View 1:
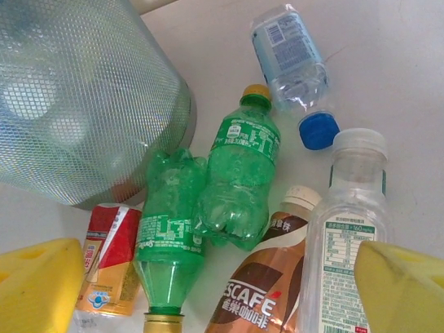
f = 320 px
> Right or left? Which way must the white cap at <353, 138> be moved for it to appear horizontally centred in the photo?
left
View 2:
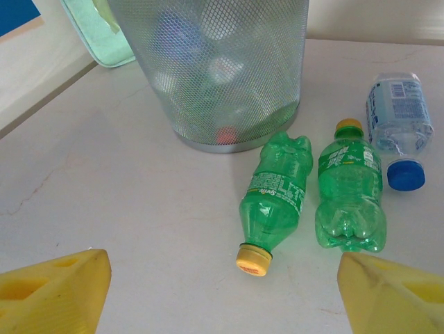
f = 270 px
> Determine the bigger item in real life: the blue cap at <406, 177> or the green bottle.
the green bottle
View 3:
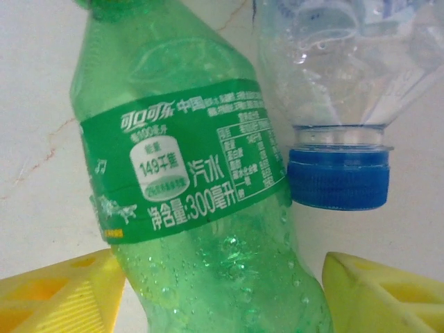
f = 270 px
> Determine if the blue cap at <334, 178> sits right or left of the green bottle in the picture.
right
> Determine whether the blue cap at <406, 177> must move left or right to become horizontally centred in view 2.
left
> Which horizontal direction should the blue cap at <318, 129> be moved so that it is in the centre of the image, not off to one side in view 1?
left
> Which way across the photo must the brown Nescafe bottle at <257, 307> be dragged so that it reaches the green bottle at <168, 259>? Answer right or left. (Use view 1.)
left
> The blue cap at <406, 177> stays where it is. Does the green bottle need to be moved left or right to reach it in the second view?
right
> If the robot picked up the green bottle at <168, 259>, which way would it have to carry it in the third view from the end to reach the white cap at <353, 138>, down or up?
up
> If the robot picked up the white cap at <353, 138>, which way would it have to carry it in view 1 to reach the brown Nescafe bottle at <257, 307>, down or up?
down
